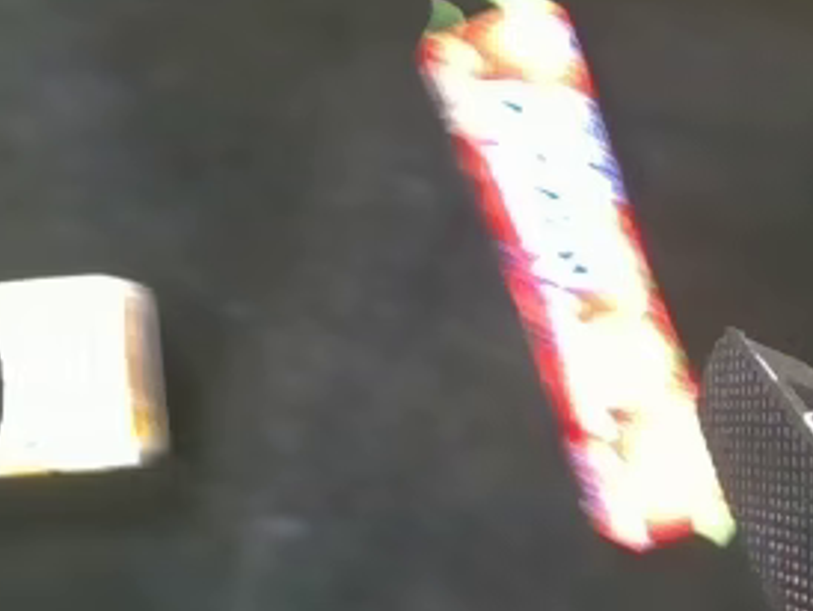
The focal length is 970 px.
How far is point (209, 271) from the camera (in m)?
0.24
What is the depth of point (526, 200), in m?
0.22
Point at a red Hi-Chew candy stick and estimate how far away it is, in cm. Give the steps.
Pixel: (505, 69)
Endpoints: (485, 14), (668, 537)
Size in pixels = √((668 − 485)² + (537 − 14)²) = 554 px
True size ≈ 12.7 cm
Distance = focal length × true size / size in pixels = 970 × 12.7 / 554 = 22.2 cm
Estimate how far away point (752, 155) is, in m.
0.23
